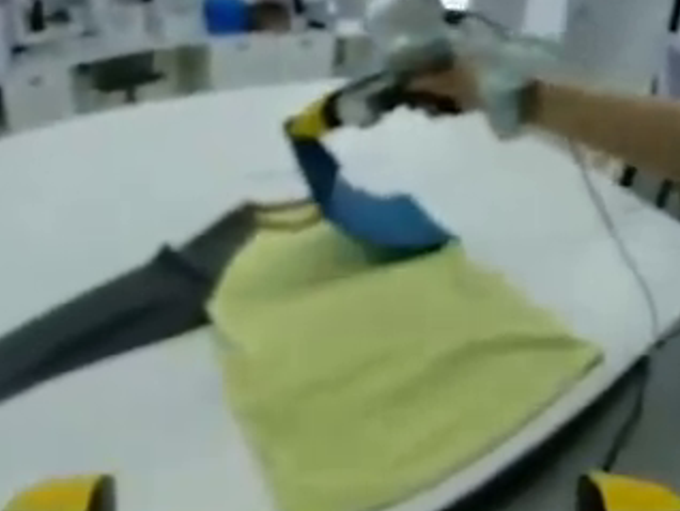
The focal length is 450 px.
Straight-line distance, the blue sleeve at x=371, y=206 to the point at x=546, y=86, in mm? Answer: approx 319 millimeters
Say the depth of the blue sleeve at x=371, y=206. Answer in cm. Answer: Roughly 62.0 centimeters from the viewpoint.
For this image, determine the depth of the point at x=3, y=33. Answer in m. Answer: The point at x=3, y=33 sits about 1.654 meters away.
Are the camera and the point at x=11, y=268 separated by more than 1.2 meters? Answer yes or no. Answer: No
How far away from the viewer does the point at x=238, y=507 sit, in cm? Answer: 28.5 centimeters, roughly.
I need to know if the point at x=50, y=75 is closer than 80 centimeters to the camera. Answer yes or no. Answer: No
